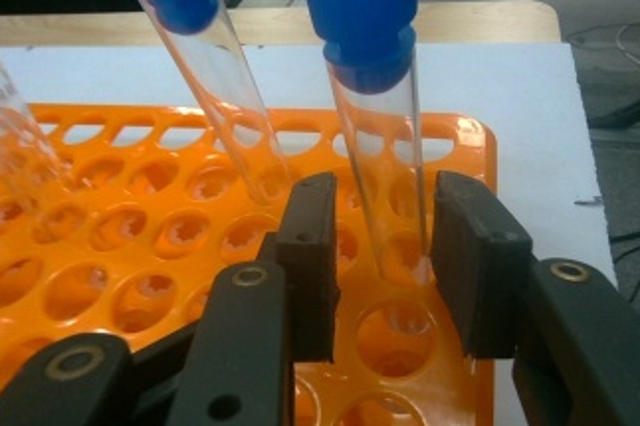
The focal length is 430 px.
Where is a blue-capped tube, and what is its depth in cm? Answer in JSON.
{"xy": [181, 0], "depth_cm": 7.8}
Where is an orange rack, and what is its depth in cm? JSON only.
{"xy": [167, 220], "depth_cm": 13.3}
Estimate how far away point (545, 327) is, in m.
0.067
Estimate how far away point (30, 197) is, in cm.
13.7
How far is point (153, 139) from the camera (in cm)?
16.0
